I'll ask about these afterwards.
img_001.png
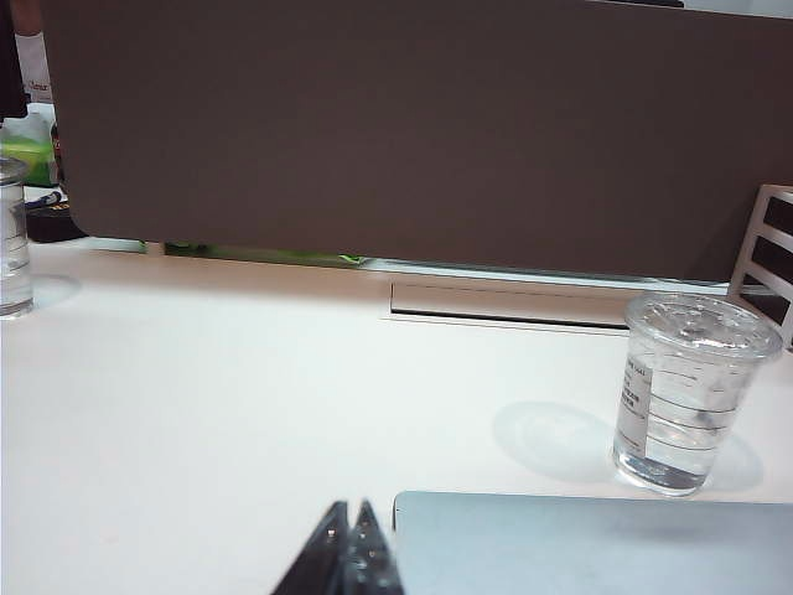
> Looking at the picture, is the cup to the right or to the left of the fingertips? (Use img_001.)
Right.
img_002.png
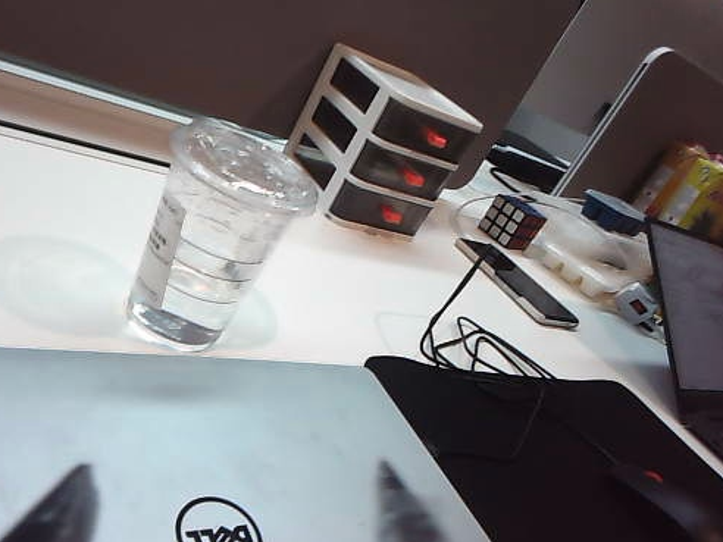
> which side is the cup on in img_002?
Left.
